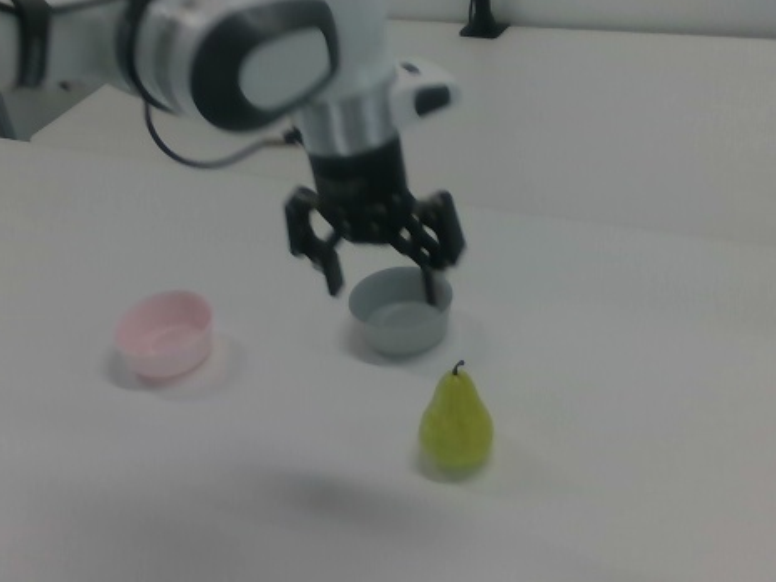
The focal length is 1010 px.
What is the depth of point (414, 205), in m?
0.807
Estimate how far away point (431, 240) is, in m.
0.839
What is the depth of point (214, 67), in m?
0.641
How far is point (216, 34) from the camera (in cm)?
63.9
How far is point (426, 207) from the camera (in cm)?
80.3
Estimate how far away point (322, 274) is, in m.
0.888
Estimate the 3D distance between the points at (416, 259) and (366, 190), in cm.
8.5
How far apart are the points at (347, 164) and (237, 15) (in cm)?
16.4
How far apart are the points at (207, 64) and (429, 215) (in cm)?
23.8
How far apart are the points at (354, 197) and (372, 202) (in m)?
0.015
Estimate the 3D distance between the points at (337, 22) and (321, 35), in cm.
2.8
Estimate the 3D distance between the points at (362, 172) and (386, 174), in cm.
2.1
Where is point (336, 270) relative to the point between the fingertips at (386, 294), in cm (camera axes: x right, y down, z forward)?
-4.4, -2.0, 0.6
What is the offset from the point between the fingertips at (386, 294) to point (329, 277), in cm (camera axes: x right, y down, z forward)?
-4.9, -1.5, -0.3
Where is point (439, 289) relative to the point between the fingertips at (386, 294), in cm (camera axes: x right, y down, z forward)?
4.3, -0.6, -3.6
